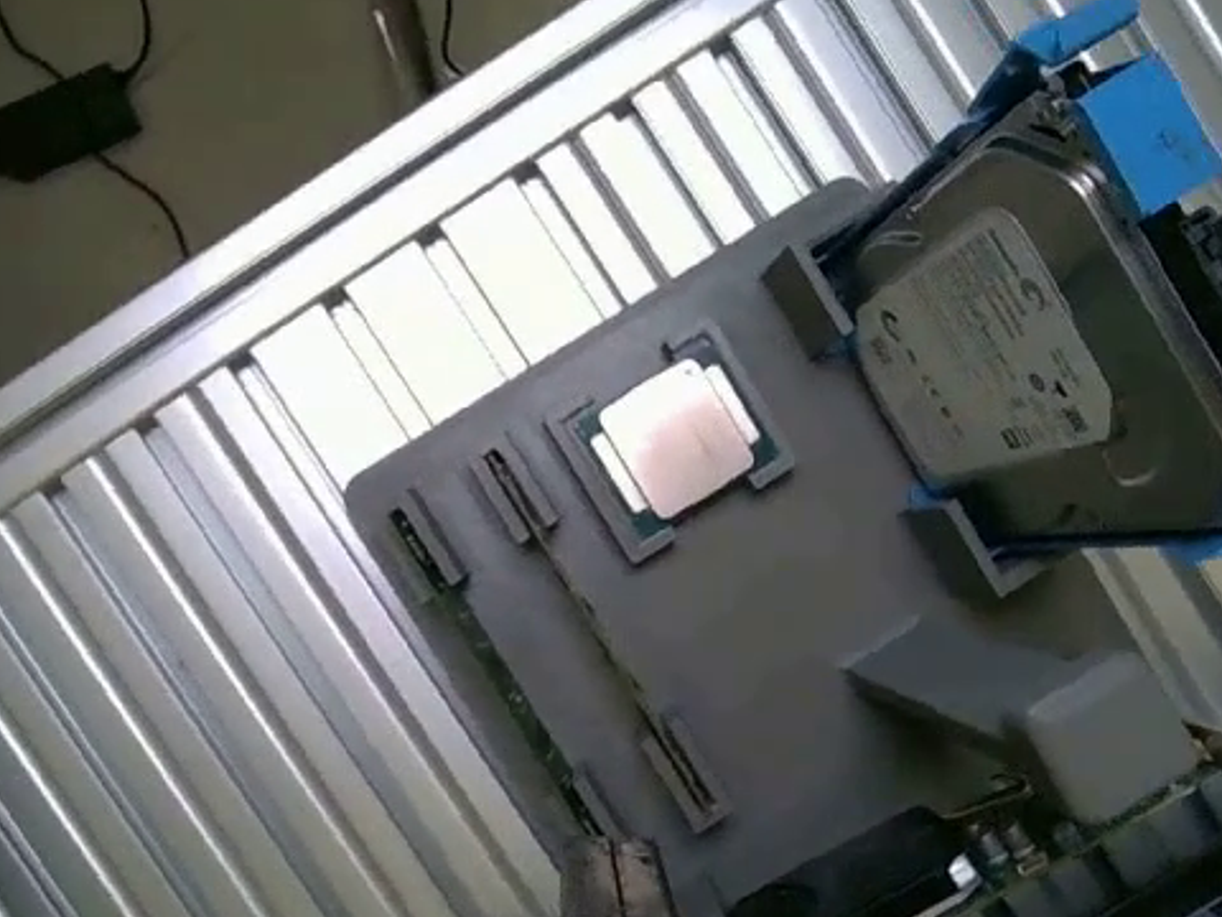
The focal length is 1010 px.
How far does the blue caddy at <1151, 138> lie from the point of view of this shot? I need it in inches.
7.3 in, roughly.
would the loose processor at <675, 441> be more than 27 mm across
yes
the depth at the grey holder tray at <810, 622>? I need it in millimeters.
The camera is 341 mm from the grey holder tray at <810, 622>.
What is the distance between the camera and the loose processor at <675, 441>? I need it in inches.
12.8 in, roughly.
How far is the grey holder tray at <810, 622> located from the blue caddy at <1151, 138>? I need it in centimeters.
Close to 18.5 cm.
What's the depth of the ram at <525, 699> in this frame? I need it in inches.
It's roughly 13.4 in from the lens.
